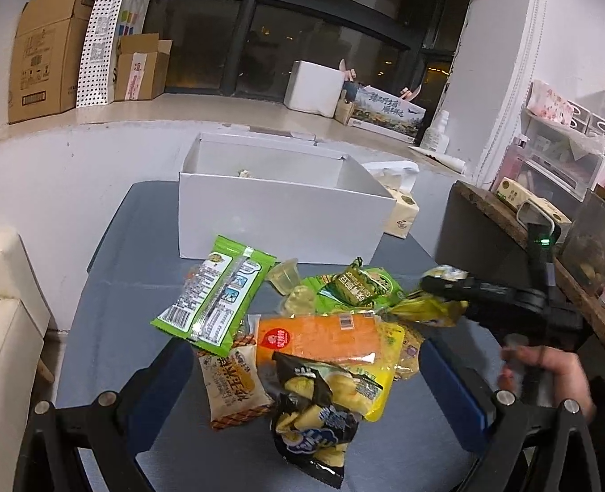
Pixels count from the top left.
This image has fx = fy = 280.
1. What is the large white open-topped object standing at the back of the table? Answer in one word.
Box
2. For this image, determine the depth of the white open box located at <281, 222>. Report lengths in inches. Reply in plain English.
13.5in or so.
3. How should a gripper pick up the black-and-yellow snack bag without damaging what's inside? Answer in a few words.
Pinch gently, don't squeeze hard
4. From this vantage point, how far off is the green packet located at <214, 302>? Report lengths in inches. Reply in plain English.
I'd estimate 10.0in.
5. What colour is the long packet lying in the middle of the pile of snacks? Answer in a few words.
Mostly orange
6. So is the beige packet located at <235, 388> further from the camera than 20in, would you say? Write 1 for yes and 0 for no.
0
7. distance camera the grey-blue table located at <103, 321>
Report lengths in inches. Reply in plain English.
Close to 9.0in.
